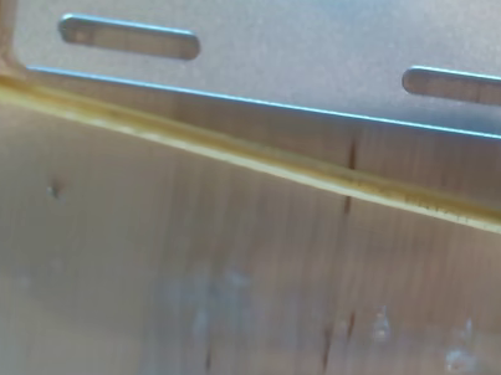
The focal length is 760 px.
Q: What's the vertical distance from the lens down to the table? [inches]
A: 6.6
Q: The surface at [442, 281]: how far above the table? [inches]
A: 0.0
